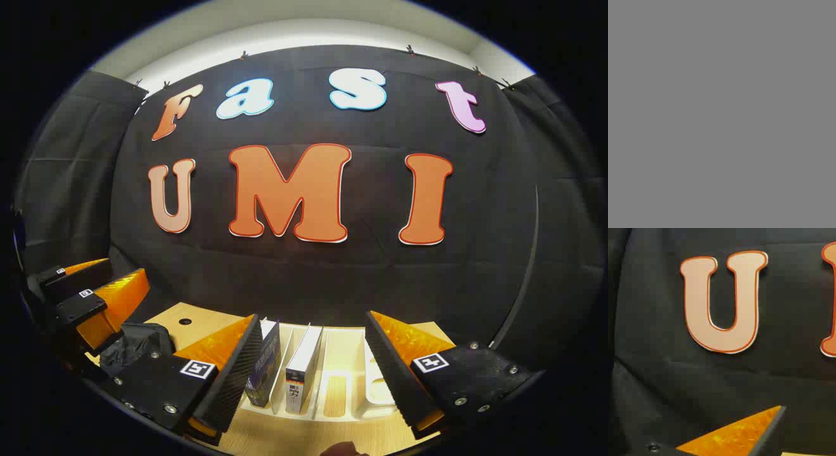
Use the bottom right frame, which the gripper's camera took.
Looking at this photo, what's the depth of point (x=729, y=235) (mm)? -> Maybe 665 millimeters.
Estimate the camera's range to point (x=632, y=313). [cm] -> Somewhere near 92.1 centimeters.
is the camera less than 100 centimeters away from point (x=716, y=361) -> Yep
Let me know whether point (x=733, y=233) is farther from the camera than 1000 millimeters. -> Nope
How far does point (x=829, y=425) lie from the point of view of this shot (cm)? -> 61.3 centimeters, roughly.
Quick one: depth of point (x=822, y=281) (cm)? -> 53.5 centimeters from the camera.
